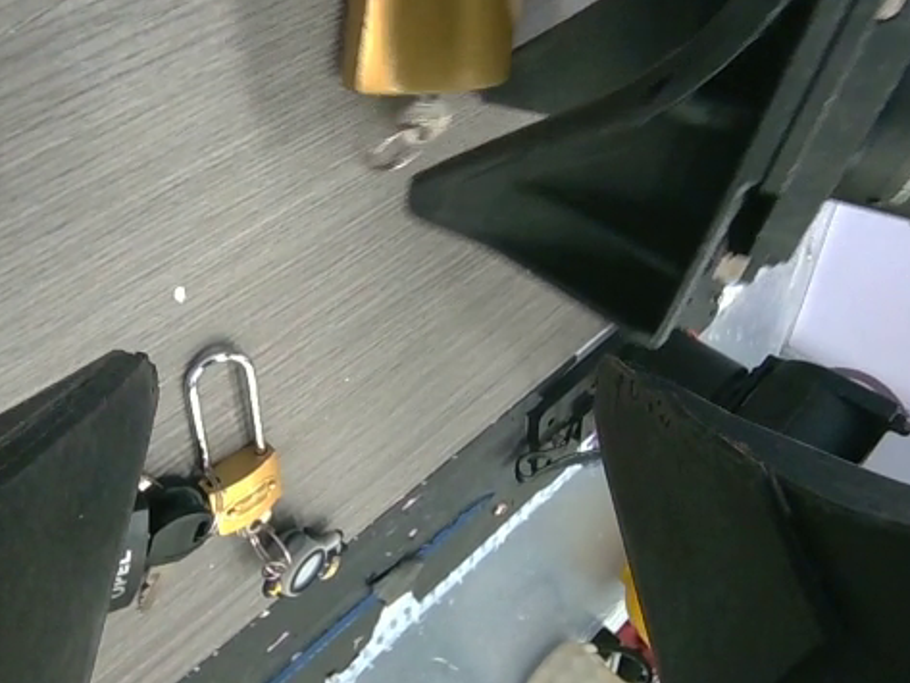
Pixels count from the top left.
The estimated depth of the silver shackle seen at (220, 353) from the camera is 248 mm.
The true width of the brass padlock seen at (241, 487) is 23 mm.
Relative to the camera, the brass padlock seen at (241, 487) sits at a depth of 274 mm.
